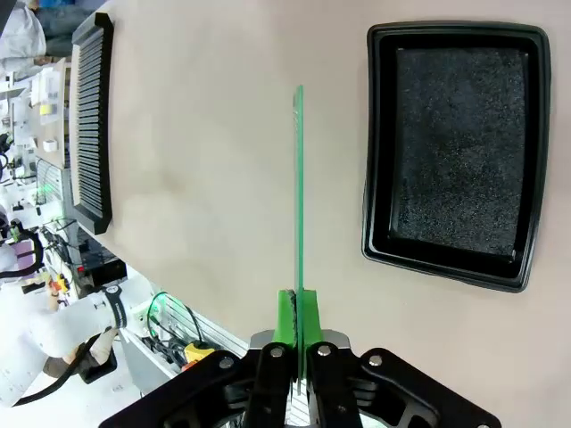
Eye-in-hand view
Operator: How much distance separates the camera from the tray at [379, 161]? Use centimetres.
Robot: 24.0
Operator: Depth of point [326, 23] from the viewer? Use centimetres.
Robot: 26.2
Operator: Point [45, 85]: less than 96 centimetres from camera?
Robot: No
Operator: Kindly provide the distance between the tray at [379, 161] and point [102, 329]. Use centimetres.
Robot: 86.8
Operator: Is point [39, 152] out past 300 centimetres from the camera?
Robot: No
Operator: distance camera point [319, 289]
Use centimetres.
Robot: 33.4
